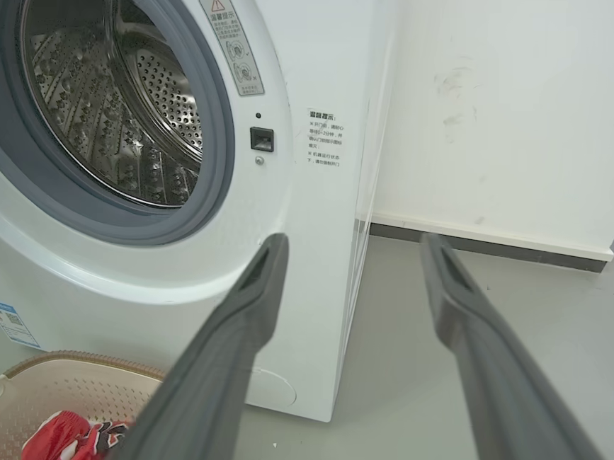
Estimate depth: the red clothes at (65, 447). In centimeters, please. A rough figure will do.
About 45cm
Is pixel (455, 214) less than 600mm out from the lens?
No
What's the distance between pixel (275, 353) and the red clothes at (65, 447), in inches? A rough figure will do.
About 11in
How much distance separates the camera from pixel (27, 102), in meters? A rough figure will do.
About 0.50m
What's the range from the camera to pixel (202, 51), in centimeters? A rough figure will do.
About 32cm
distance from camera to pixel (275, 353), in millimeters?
About 500mm
